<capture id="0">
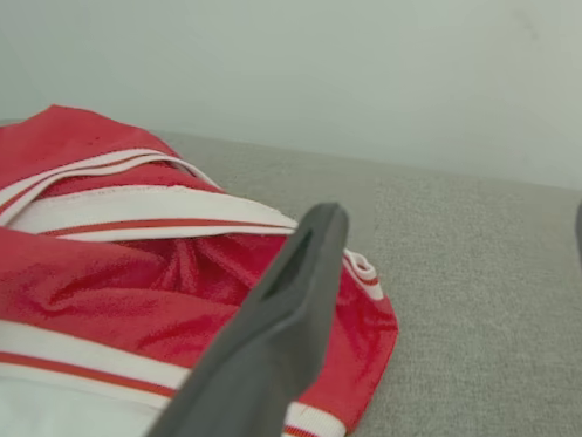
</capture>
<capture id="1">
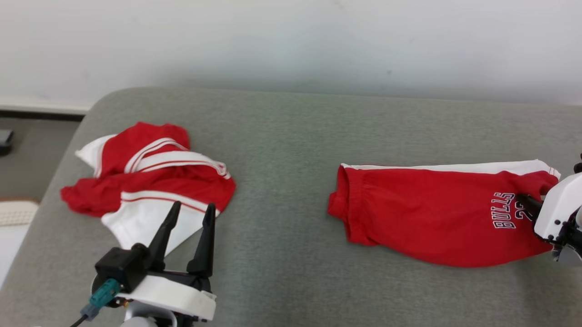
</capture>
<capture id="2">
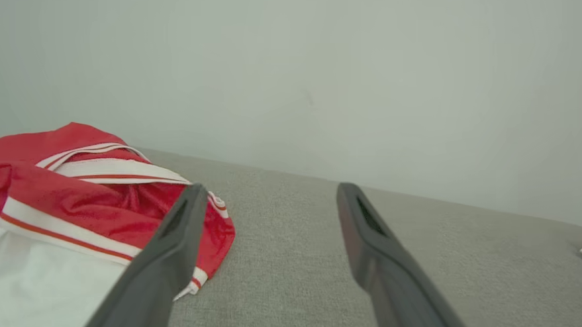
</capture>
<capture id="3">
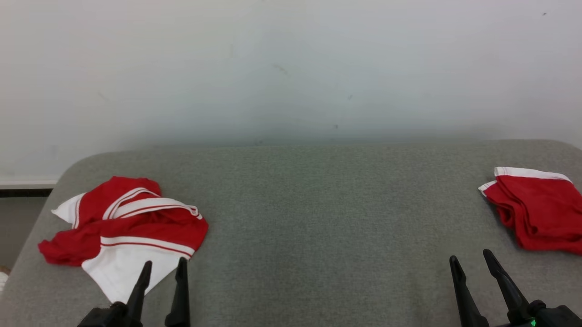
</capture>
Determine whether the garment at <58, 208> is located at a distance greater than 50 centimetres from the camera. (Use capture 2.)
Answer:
no
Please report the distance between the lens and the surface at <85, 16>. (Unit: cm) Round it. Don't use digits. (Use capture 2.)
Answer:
fifty-two centimetres
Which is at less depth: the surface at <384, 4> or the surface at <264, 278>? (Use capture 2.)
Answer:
the surface at <264, 278>
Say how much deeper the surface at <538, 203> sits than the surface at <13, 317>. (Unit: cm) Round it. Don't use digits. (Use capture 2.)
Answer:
sixty-five centimetres
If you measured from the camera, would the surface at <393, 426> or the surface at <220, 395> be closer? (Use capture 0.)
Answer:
the surface at <220, 395>
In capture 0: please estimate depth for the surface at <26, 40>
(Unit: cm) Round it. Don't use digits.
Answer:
sixty-two centimetres
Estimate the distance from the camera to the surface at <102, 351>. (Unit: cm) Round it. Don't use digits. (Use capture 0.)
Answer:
twenty-four centimetres
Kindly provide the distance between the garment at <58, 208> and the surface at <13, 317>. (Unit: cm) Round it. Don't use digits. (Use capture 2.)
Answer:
seven centimetres
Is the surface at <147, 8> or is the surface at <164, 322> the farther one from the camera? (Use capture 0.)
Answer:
the surface at <147, 8>
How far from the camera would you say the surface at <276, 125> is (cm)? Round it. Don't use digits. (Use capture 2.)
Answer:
sixty-four centimetres
